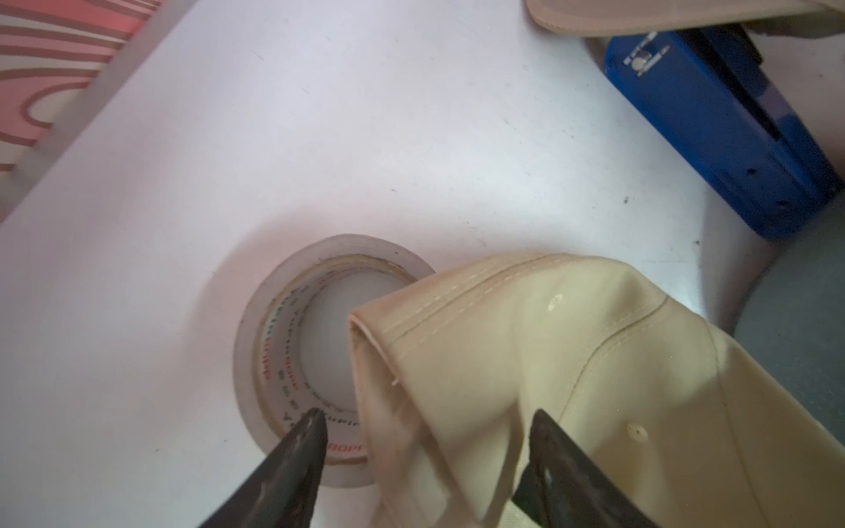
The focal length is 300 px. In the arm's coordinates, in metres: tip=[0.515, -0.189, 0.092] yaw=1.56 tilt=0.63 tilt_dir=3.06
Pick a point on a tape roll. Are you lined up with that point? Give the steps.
Tape roll: pixel (274, 356)
Going straight down, the gripper lands at: (418, 375)
Gap right in the picture: about -0.069 m
Gap up in the picture: about 0.015 m
Picture right, in the arm's axes = (cos(yaw), sin(yaw)) = (cos(1.56), sin(1.56)) = (0.011, 1.000)
Picture up, in the arm's axes = (-sin(yaw), cos(yaw)) = (-1.000, 0.011)
Move = gap right * picture right + gap up * picture up = -0.069 * (0.011, 1.000) + 0.015 * (-1.000, 0.011) = (-0.016, -0.069) m
New position = tip + move = (0.515, -0.189) + (-0.016, -0.069) = (0.499, -0.258) m
Distance to move = sqrt((-0.016)^2 + (-0.069)^2) = 0.071 m
Lined up (within 0.02 m)? 0.071 >= 0.02, so no
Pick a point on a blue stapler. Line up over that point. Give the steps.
Blue stapler: pixel (709, 128)
Going straight down, the gripper lands at: (418, 375)
Gap right in the picture: about 0.179 m
Gap up in the picture: about 0.137 m
Picture right, in the arm's axes = (cos(yaw), sin(yaw)) = (cos(1.56), sin(1.56)) = (0.011, 1.000)
Picture up, in the arm's axes = (-sin(yaw), cos(yaw)) = (-1.000, 0.011)
Move = gap right * picture right + gap up * picture up = 0.179 * (0.011, 1.000) + 0.137 * (-1.000, 0.011) = (-0.135, 0.181) m
New position = tip + move = (0.515, -0.189) + (-0.135, 0.181) = (0.380, -0.008) m
Distance to move = sqrt((-0.135)^2 + 0.181^2) = 0.226 m
Lined up already (within 0.02 m)? 0.226 >= 0.02, so no
